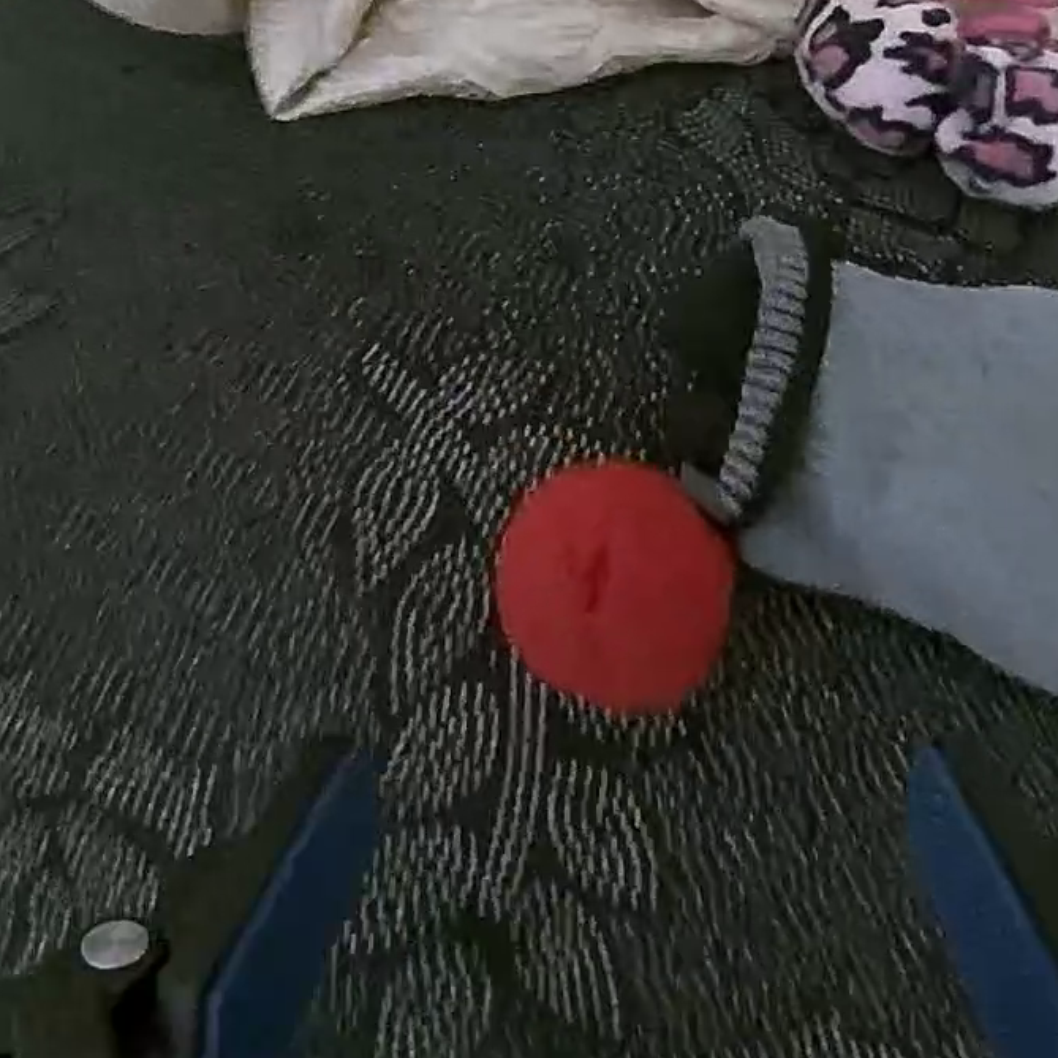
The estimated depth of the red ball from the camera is 5.7 in.
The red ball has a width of 1.5 in.
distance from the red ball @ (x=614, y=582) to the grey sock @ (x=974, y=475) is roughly 2.6 in
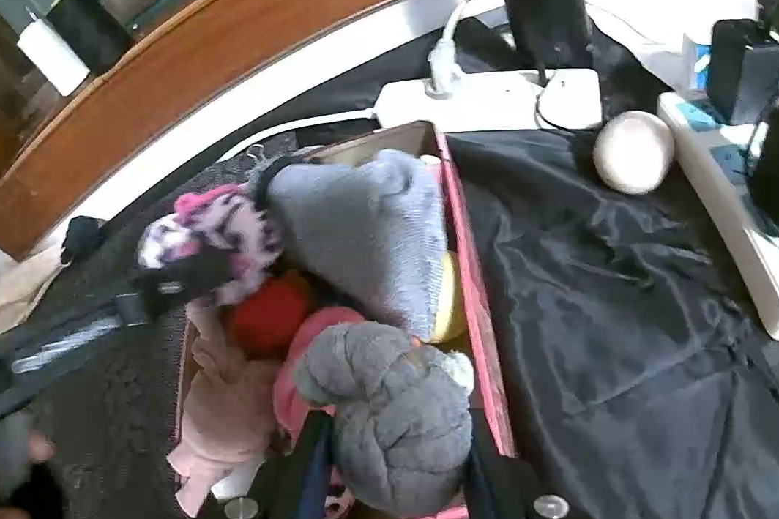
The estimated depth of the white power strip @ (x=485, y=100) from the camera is 12.4 in.
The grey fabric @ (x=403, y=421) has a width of 1.3 in.
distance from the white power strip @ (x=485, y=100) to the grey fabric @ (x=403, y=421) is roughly 11.5 in
